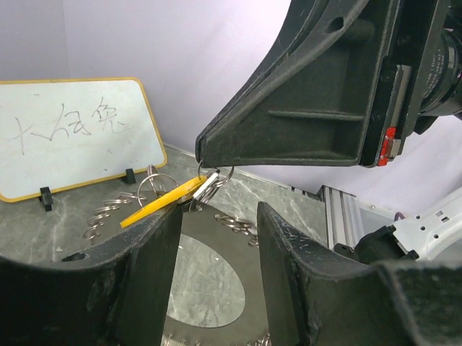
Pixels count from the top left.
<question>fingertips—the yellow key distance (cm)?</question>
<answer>2.8</answer>
